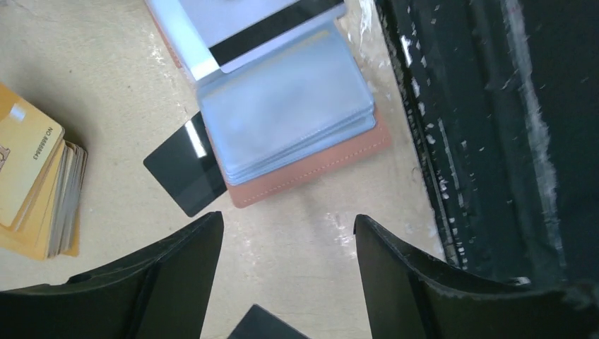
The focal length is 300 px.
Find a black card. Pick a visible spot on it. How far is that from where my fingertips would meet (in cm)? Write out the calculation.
Where the fingertips would meet: at (287, 222), depth ≈ 14.8 cm
Black card: at (181, 165), depth ≈ 21.5 cm
Ahead = object depth - fingertip depth = 21.5 - 14.8 = 6.7 cm
Right of the fingertips ≈ -7.9 cm
Down from the fingertips ≈ -2.9 cm
Total distance = √(ahead² + right² + down²) = √(6.7² + (-7.9)² + (-2.9)²) = 10.8 cm
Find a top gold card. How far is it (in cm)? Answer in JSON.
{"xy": [32, 133], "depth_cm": 18.7}
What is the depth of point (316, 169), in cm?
20.4
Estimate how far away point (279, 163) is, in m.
0.20
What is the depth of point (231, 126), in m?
0.19
